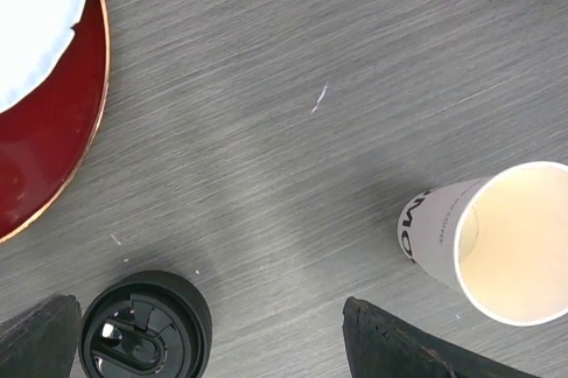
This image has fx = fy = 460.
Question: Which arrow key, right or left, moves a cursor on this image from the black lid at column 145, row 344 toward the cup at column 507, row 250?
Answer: Right.

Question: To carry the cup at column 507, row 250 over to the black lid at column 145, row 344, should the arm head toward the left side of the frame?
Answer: Yes.

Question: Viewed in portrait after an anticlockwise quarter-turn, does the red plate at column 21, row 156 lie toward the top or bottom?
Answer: Bottom.

